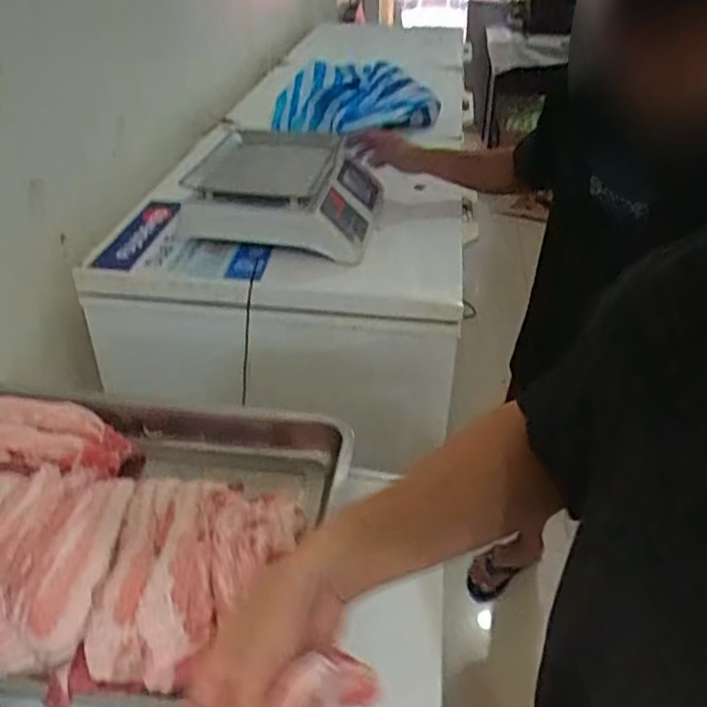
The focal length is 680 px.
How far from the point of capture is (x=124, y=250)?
1140mm

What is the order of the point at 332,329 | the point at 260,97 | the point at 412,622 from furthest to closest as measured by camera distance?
the point at 260,97
the point at 332,329
the point at 412,622

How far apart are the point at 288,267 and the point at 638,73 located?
625mm

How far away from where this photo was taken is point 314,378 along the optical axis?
1034 mm

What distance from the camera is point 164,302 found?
3.655 ft

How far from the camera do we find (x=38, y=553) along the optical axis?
1.788 ft

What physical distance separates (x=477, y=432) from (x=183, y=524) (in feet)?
0.833

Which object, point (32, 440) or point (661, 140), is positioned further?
point (661, 140)

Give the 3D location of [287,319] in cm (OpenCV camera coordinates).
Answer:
(-10.4, -5.3, 106.7)

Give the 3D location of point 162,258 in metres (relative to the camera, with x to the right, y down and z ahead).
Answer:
(-0.308, -0.154, 1.102)

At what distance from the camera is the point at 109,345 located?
122.7 centimetres

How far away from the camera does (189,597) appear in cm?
53.6

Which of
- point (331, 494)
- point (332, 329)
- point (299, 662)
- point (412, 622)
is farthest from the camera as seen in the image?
point (332, 329)

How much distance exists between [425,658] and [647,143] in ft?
3.001

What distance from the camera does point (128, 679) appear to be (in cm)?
50.5

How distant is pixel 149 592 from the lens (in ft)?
1.735

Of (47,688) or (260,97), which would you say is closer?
(47,688)

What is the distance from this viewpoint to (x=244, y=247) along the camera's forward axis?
1146mm

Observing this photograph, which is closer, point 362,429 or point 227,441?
point 227,441

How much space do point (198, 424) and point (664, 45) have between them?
0.911 meters

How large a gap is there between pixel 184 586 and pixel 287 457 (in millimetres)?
224

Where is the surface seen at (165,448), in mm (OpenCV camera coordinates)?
(-208, 105, 755)

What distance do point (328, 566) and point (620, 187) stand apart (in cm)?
90.9
